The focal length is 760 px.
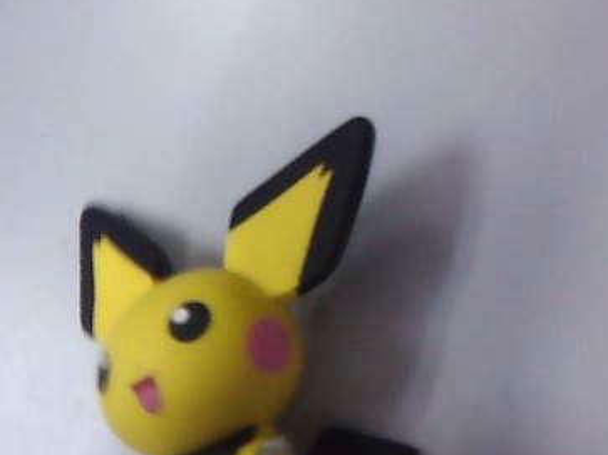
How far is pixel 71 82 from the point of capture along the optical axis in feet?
0.549

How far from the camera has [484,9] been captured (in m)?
0.138

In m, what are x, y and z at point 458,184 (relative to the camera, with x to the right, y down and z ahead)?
(0.027, -0.007, 0.132)

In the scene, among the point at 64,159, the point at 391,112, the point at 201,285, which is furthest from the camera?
the point at 64,159

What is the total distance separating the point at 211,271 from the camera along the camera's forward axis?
118 mm

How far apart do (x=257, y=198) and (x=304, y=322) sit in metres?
0.027

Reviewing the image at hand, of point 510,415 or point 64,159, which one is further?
point 64,159

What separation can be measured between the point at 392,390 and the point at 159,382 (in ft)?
0.132

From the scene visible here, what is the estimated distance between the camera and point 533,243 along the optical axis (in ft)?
0.412

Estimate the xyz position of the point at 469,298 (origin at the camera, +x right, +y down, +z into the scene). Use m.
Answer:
(0.027, 0.012, 0.127)

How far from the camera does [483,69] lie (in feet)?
0.445

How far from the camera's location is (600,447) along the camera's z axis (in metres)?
0.116

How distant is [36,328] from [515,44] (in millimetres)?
107

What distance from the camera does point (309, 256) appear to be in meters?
0.116

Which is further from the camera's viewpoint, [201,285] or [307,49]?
[307,49]

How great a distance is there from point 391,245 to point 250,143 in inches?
1.39

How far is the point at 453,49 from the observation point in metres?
0.139

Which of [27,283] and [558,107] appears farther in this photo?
[27,283]

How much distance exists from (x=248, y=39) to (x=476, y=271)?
6.7 cm

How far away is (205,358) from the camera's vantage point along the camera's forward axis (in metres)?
0.108

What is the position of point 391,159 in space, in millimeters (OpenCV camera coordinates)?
(16, -12, 137)

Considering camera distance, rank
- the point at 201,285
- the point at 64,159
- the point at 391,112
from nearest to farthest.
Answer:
the point at 201,285 → the point at 391,112 → the point at 64,159

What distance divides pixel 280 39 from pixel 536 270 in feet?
0.221
